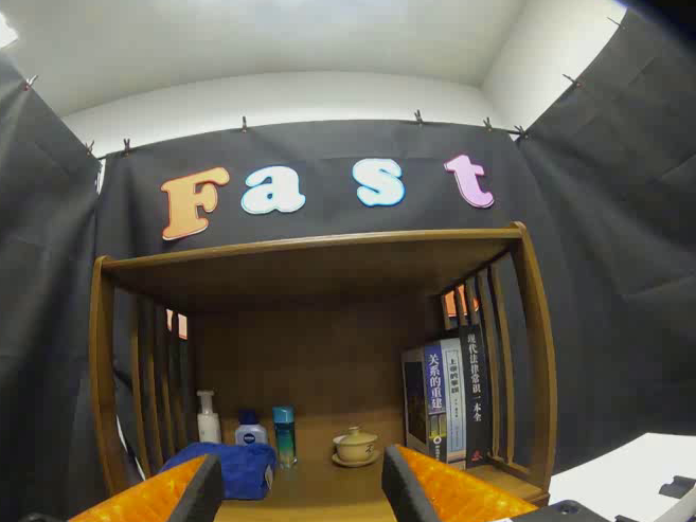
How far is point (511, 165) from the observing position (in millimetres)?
1808

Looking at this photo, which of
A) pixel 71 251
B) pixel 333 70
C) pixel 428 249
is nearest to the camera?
pixel 428 249

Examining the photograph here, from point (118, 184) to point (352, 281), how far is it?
161.2 cm

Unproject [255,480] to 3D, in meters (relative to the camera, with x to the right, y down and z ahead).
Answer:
(-0.136, 0.392, 0.427)

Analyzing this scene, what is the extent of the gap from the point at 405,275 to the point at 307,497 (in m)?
0.486

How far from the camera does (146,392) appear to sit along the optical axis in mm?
483

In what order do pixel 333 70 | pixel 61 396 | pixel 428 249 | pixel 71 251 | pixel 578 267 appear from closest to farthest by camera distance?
pixel 428 249
pixel 61 396
pixel 71 251
pixel 578 267
pixel 333 70

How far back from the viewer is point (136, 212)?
1.523 metres

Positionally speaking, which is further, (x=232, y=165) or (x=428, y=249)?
(x=232, y=165)

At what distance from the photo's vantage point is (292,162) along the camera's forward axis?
5.389 ft

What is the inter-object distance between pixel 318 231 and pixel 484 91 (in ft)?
7.778

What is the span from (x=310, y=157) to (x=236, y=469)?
1.569 metres

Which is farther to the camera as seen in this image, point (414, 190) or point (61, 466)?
point (414, 190)

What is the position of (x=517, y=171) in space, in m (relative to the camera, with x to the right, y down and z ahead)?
(0.990, -0.632, 1.795)

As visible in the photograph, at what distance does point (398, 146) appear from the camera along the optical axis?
1759 millimetres

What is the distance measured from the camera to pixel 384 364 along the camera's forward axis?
76.2 centimetres

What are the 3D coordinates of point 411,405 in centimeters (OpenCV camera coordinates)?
(13.9, 32.8, 64.3)

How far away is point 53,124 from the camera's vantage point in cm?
108.0

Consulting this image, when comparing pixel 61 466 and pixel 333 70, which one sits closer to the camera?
pixel 61 466

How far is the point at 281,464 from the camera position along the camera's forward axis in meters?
0.605

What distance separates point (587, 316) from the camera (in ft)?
4.456

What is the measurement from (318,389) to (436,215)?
44.32 inches

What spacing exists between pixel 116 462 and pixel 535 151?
96.14 inches
